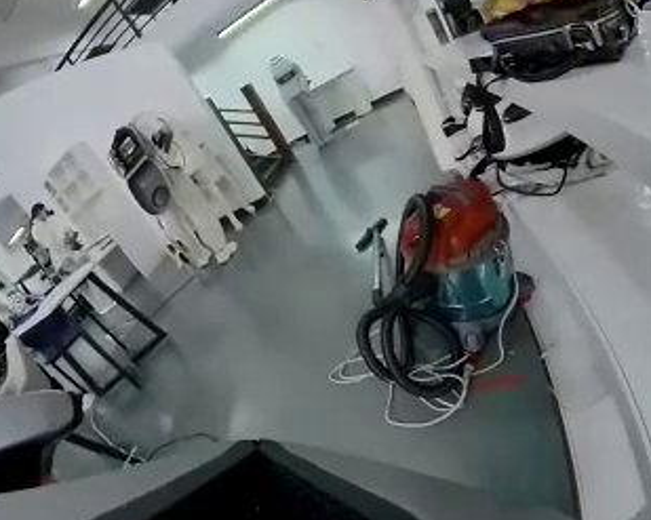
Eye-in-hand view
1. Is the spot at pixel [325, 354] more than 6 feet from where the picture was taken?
No
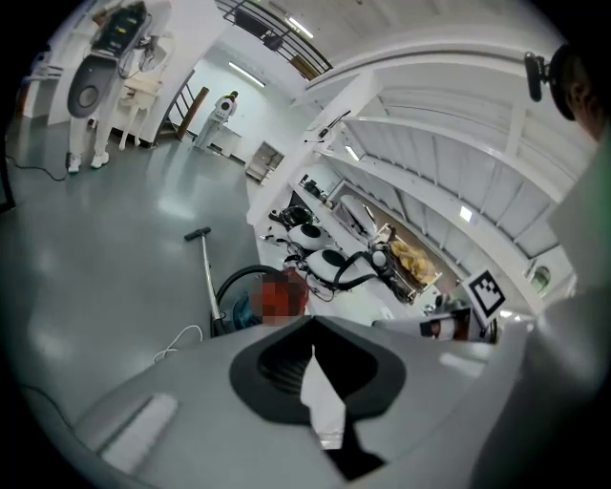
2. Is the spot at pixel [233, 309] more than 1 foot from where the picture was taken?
Yes
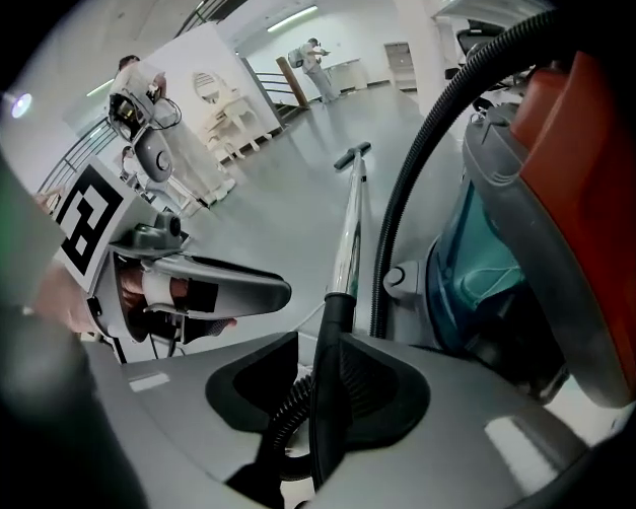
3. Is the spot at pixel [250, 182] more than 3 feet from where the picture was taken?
Yes
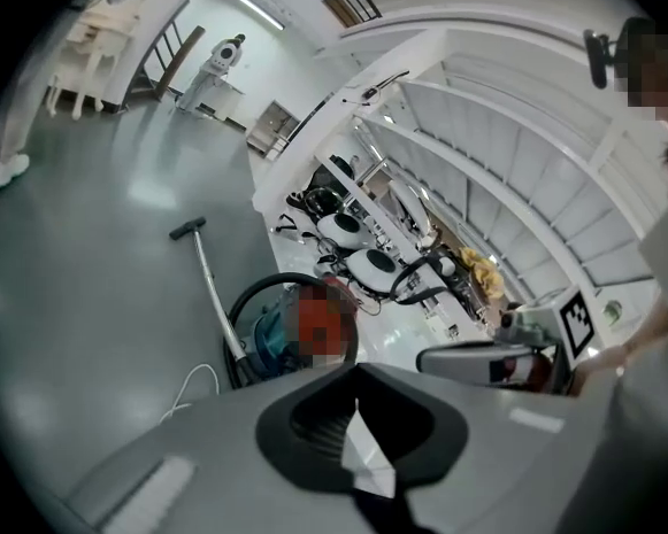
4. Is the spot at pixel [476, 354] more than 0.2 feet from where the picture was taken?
Yes
